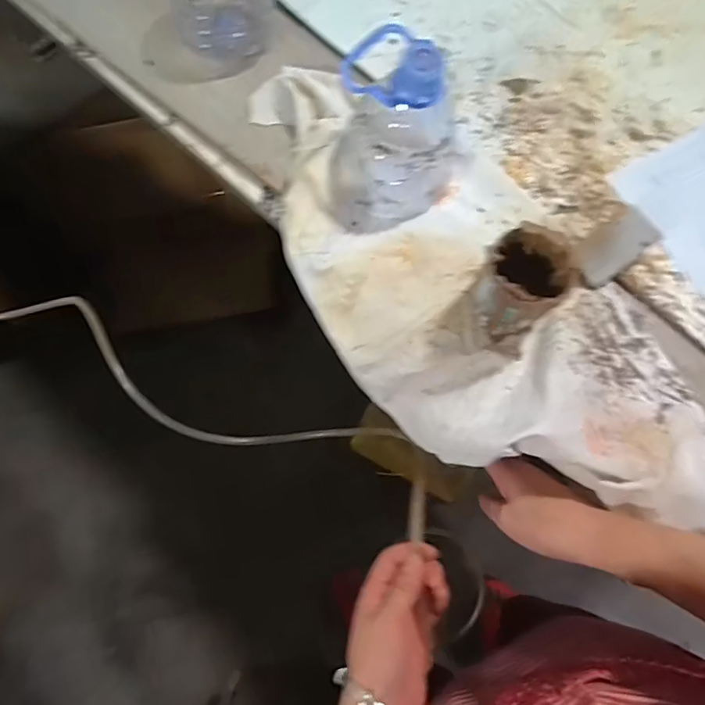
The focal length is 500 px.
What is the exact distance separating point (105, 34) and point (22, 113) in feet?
2.329

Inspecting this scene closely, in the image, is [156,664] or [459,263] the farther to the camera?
[156,664]

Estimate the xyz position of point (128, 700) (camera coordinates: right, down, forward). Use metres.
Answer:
(-0.512, 0.796, 1.147)

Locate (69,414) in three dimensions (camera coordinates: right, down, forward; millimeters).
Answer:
(-738, 162, 1310)

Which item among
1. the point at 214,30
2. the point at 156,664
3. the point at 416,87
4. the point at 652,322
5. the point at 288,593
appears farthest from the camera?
the point at 156,664

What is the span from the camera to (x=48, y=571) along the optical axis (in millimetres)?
1217

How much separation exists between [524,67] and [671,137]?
157 mm

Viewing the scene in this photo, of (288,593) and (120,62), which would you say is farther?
(288,593)

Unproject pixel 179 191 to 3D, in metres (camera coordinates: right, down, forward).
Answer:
(-0.446, -0.414, 1.292)

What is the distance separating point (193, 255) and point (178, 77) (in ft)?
2.907

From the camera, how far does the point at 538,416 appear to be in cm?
36.3

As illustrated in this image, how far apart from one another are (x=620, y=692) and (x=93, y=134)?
1.341m

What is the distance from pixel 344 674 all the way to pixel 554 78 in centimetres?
56.2

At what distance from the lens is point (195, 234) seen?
1.344 m

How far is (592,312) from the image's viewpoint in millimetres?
403

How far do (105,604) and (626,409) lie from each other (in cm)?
128.6

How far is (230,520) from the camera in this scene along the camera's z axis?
1.029 meters

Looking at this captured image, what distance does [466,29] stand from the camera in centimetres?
51.5

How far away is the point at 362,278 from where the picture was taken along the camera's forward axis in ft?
1.414

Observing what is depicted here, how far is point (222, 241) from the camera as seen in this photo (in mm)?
1367

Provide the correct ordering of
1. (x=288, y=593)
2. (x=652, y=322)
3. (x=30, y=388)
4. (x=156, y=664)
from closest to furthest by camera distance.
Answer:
(x=652, y=322) < (x=288, y=593) < (x=156, y=664) < (x=30, y=388)

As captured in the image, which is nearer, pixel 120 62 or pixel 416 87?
pixel 416 87

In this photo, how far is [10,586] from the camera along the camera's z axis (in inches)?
46.83
